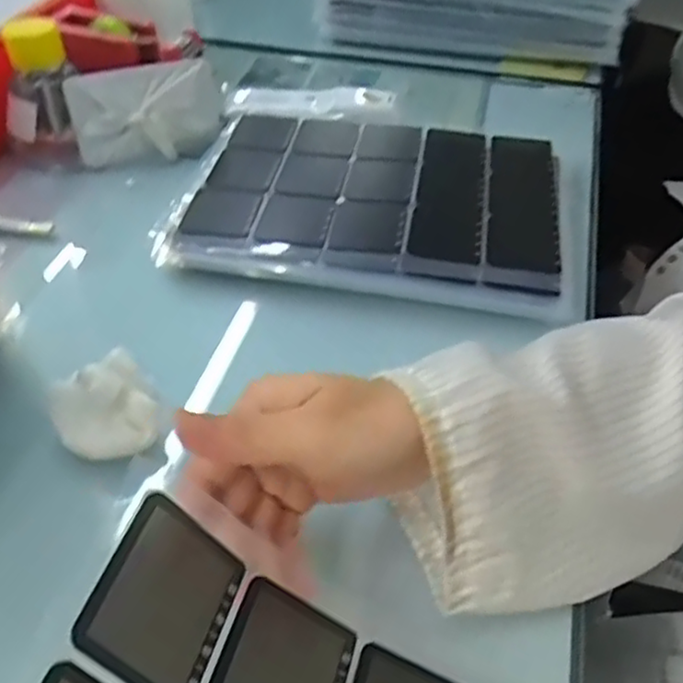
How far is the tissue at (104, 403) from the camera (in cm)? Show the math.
Opposite edges: (62, 443), (153, 390)
Real size ≈ 5.6 cm
Size in pixels = √((153 - 62)² + (443 - 390)²) = 105 px
Focal length ≈ 700 px
Distance = focal length · real size / size in pixels = 700 · 5.6 / 105 = 37.3 cm
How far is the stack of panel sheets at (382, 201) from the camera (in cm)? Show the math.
Opposite edges: (170, 216), (560, 265)
Real size ≈ 30.5 cm
Size in pixels = √((560 - 170)² + (265 - 216)²) = 393 px
Distance = focal length · real size / size in pixels = 700 · 30.5 / 393 = 54.3 cm
